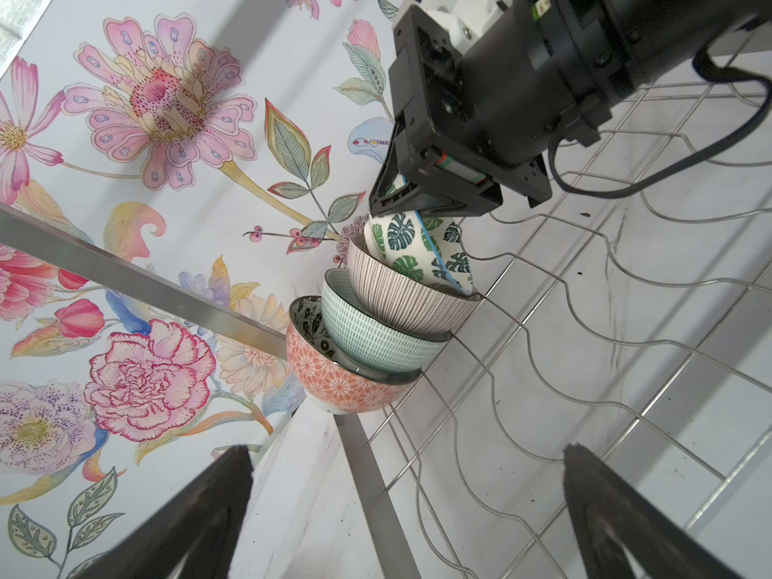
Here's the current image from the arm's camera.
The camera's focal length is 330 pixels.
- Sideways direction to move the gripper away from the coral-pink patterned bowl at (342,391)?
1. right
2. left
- 1
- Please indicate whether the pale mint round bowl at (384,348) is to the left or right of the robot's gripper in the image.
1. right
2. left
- 2
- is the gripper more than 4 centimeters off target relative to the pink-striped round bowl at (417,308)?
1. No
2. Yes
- 1
